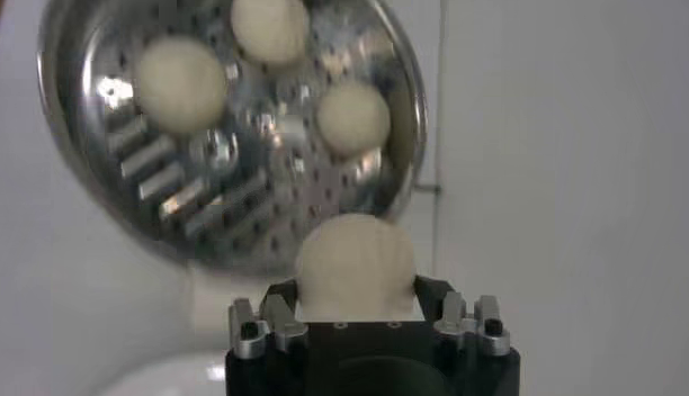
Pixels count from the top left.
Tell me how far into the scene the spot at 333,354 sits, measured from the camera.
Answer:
Estimated at 0.145 metres.
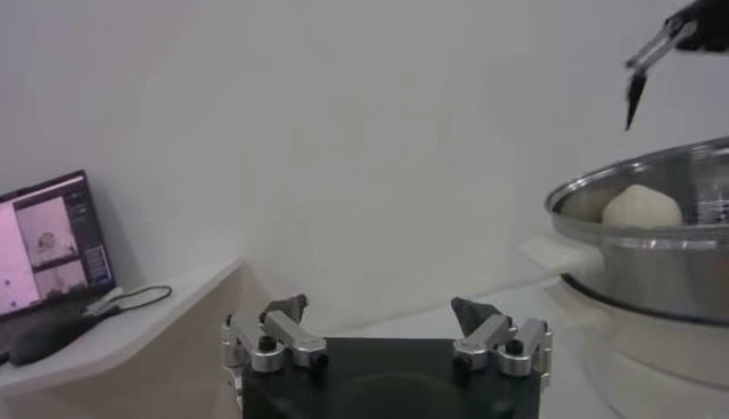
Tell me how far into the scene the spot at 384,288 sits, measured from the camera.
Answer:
Estimated at 0.733 metres.
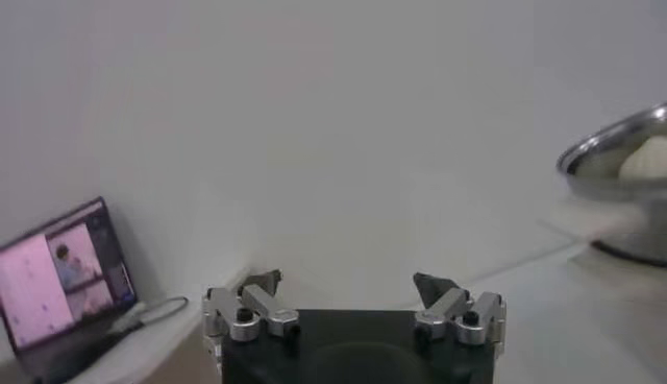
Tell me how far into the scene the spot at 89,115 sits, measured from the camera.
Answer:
Estimated at 0.723 metres.
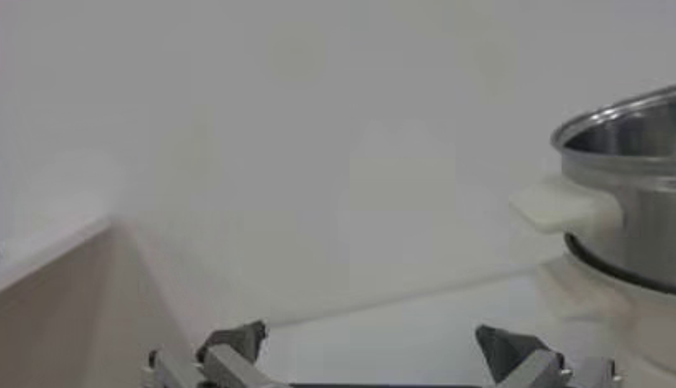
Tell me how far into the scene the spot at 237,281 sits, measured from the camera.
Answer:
Estimated at 0.737 metres.
